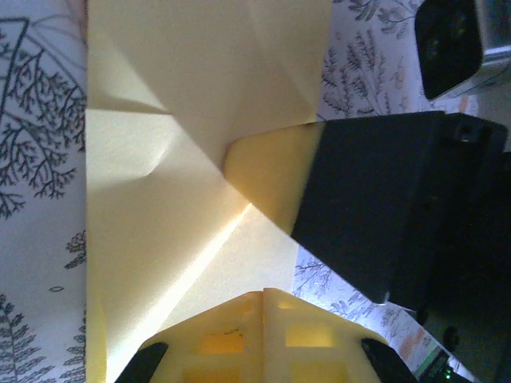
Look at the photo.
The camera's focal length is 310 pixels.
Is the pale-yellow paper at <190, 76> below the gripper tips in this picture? No.
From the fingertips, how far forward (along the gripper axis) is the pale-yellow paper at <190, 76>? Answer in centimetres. It's 4 centimetres.
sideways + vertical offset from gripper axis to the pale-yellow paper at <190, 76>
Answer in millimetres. It's 24 millimetres left and 62 millimetres up in the gripper's frame.
